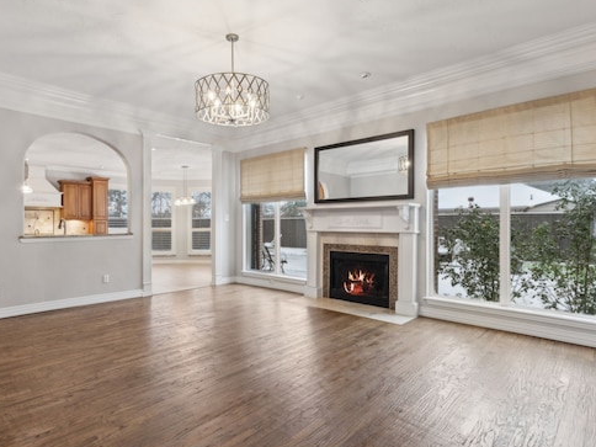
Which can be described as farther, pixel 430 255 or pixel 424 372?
pixel 430 255

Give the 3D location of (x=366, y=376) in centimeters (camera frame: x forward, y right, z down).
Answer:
(285, 50, 116)

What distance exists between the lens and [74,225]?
9457mm

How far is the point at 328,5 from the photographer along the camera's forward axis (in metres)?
3.00

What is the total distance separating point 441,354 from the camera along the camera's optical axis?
342cm

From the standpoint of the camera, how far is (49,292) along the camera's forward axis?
4.61m

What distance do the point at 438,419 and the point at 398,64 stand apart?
3.48 metres

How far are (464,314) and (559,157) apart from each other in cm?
190

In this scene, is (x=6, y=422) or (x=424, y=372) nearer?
(x=6, y=422)

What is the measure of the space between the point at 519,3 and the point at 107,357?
14.6ft

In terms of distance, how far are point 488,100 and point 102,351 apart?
4.76 metres

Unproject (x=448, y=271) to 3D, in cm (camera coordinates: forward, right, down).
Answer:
(472, 182, 59)

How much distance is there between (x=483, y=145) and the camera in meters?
4.27

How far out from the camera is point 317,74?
4.38m

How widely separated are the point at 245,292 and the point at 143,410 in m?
3.92

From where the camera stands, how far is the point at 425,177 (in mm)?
4769

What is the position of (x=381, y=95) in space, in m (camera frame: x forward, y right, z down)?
(4.97, 1.06, -1.68)

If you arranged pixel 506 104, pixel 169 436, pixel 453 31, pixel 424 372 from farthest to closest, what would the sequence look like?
pixel 506 104, pixel 453 31, pixel 424 372, pixel 169 436

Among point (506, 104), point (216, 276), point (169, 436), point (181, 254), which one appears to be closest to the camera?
point (169, 436)

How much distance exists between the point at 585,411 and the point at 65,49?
201 inches

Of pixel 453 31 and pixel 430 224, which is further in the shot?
pixel 430 224

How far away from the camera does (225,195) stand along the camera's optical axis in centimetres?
695

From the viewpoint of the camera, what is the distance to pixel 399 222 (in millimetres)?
4878
